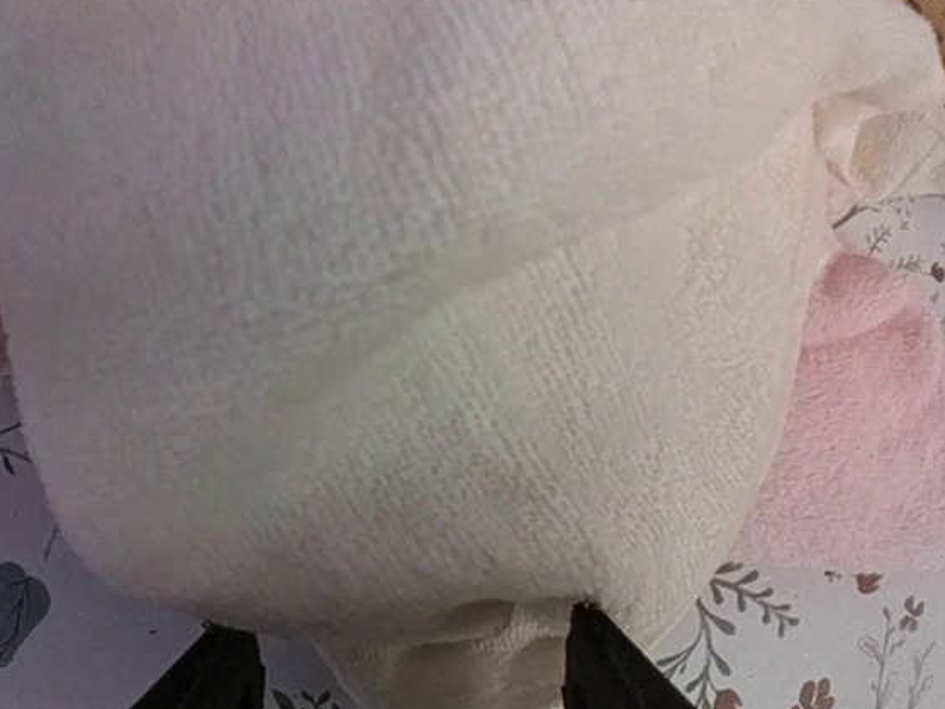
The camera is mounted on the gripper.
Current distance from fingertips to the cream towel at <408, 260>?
About 6.9 centimeters from the cream towel at <408, 260>.

